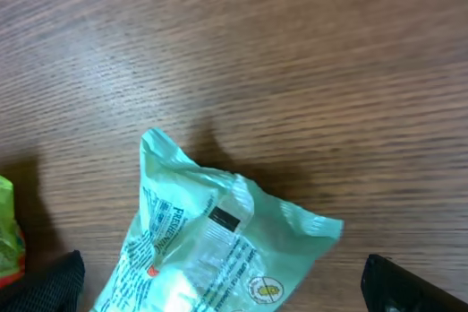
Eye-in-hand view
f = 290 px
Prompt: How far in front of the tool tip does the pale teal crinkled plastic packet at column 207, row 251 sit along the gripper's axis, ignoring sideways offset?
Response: 0.5 cm

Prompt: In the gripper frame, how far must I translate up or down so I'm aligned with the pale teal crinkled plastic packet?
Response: up 0.2 cm

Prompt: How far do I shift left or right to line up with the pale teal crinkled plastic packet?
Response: left 0.5 cm

